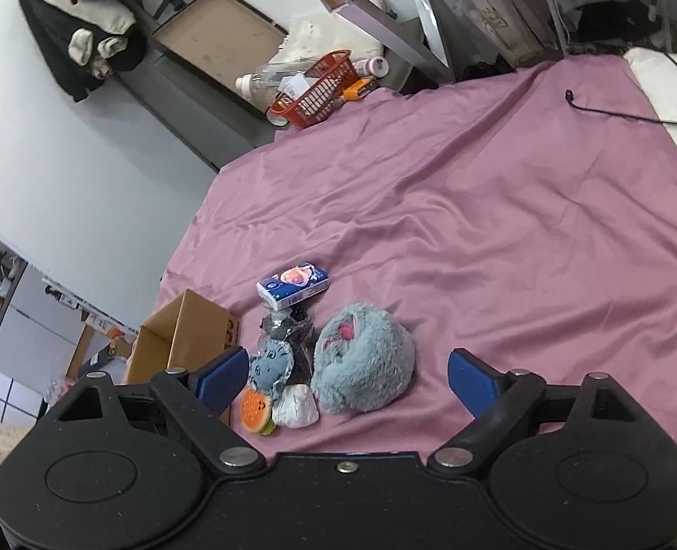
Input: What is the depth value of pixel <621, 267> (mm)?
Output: Approx. 227mm.
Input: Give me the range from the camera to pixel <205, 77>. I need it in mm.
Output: Approx. 809mm.
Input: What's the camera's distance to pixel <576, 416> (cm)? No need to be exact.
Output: Approx. 6cm.
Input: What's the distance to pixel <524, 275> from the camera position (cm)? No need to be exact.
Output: Approx. 28cm.
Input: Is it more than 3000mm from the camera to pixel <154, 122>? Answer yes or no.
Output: No.
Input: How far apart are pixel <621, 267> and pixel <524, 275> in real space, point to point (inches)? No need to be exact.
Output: Approx. 3in.
